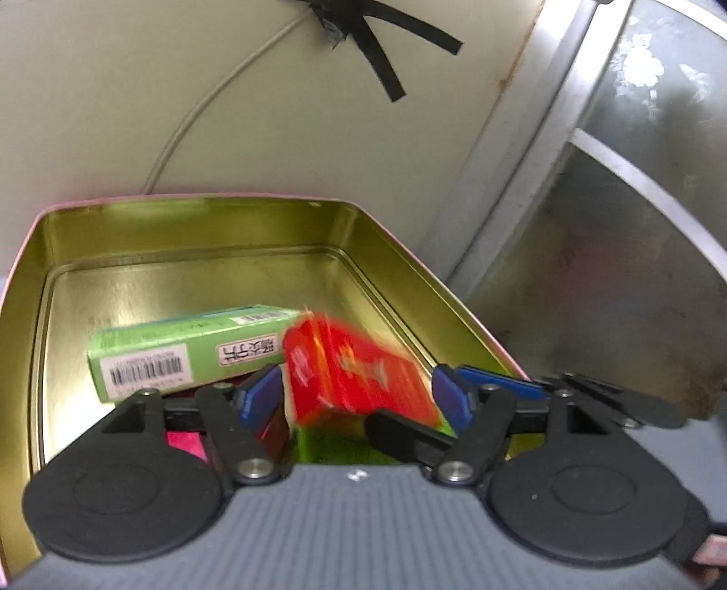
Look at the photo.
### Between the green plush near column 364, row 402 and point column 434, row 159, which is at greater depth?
Green plush not found.

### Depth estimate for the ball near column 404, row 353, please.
Ball not found.

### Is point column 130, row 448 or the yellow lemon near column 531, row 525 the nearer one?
Not in view.

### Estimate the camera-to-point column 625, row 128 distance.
0.265 m.

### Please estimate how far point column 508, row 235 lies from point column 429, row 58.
0.243 m.

